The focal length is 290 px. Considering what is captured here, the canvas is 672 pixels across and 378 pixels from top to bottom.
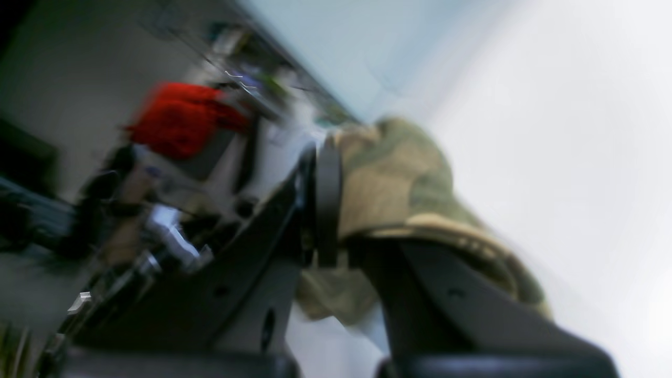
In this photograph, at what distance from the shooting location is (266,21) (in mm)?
496

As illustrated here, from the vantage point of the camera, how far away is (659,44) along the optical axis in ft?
1.097

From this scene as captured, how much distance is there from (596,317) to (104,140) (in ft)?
9.823

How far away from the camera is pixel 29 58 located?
6.523 feet

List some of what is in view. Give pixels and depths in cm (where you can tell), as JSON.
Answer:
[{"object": "table", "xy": [550, 130], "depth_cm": 37.2}, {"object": "t-shirt", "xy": [399, 178]}]

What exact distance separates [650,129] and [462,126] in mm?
217

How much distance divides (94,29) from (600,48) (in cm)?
282.2

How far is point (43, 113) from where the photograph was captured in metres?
2.128

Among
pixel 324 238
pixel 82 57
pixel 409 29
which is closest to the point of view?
pixel 324 238

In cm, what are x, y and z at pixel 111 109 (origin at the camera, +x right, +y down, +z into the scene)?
(-177.7, -62.9, 224.5)

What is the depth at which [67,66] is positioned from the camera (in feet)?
6.777

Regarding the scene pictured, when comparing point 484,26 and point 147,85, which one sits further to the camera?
point 147,85

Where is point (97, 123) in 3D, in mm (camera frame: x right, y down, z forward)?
(-1891, -523, 2252)

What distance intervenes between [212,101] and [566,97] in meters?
1.167

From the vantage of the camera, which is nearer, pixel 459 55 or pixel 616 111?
pixel 616 111

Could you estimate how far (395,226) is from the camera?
77 millimetres

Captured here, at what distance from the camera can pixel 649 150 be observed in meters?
0.295

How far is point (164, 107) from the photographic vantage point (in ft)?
3.963
